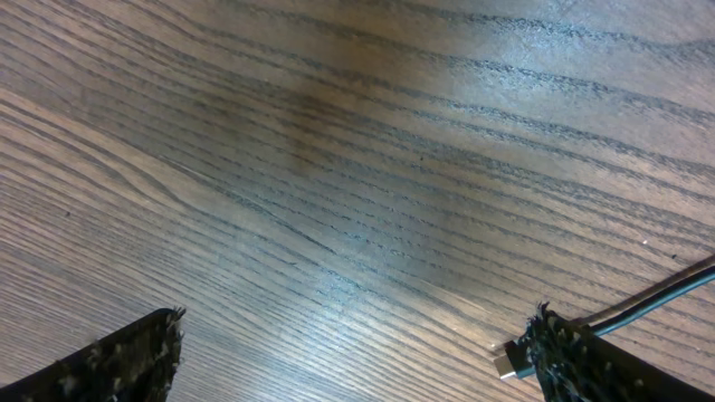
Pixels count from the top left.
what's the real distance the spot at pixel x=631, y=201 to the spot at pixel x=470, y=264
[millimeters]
59 mm
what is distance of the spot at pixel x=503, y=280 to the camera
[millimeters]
143 mm
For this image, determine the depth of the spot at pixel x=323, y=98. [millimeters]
121 mm
